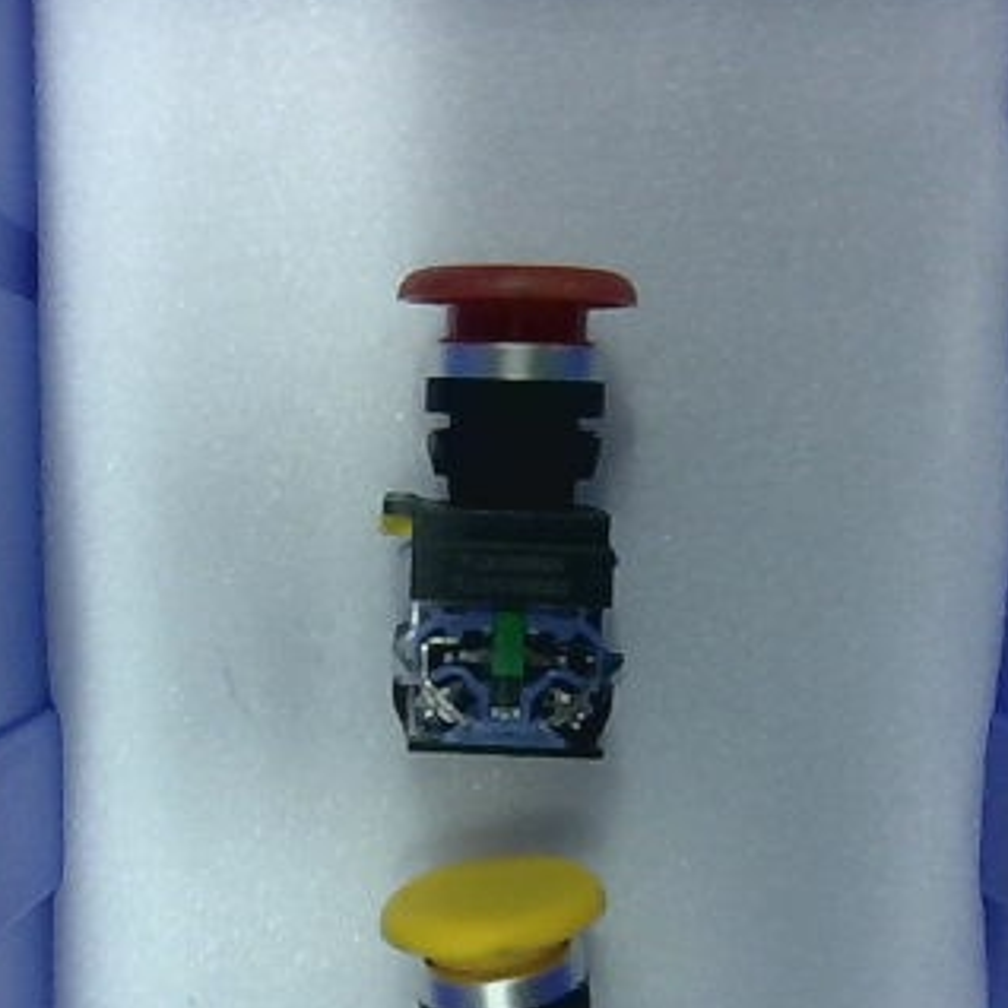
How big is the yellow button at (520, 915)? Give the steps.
Physical size ≈ 3.7 cm
Endpoints: (385, 930), (602, 906)
Apparent size = √((602 - 385)² + (930 - 906)²) = 218 px
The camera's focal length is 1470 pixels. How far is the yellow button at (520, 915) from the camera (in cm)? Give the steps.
Distance from the camera = focal length · physical size / apparent size = 1470 · 3.7 / 218 = 24.9 cm
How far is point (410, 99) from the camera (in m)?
0.253
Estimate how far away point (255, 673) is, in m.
0.266
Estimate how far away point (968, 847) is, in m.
0.266
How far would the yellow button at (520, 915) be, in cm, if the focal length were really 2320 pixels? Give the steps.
Distance from the camera = focal length · physical size / apparent size = 2320 · 3.7 / 218 = 39.4 cm
